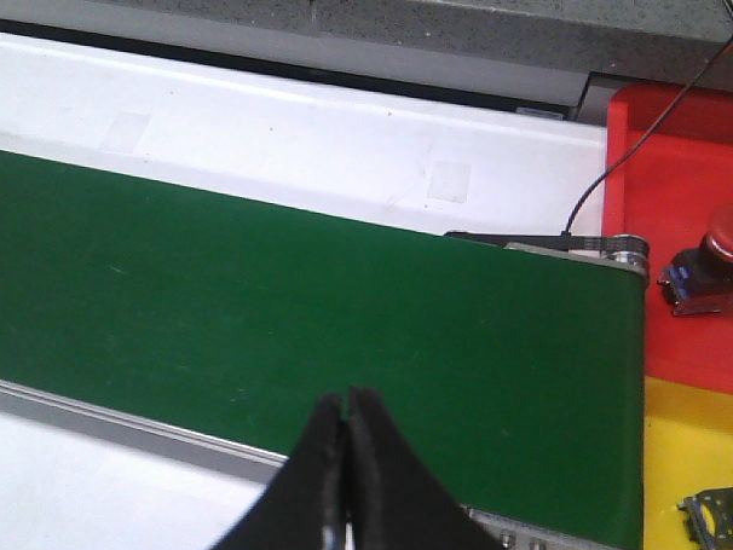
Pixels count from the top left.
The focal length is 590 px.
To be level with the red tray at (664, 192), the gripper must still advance thirty-five centimetres.
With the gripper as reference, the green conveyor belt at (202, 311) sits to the left.
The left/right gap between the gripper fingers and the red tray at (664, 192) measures twenty-four centimetres right.
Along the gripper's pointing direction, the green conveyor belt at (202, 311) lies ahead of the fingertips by twenty-one centimetres.
